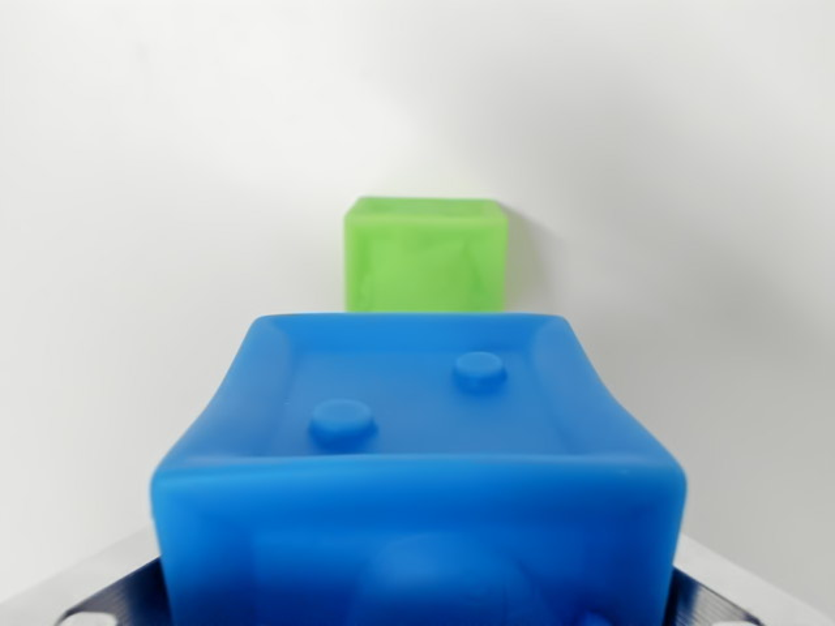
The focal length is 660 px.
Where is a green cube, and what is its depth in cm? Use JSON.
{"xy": [419, 253], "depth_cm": 21.8}
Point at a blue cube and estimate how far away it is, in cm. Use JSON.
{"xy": [433, 528], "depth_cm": 7.1}
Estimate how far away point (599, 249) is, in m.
0.27
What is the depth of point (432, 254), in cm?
21.8
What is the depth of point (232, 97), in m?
0.25
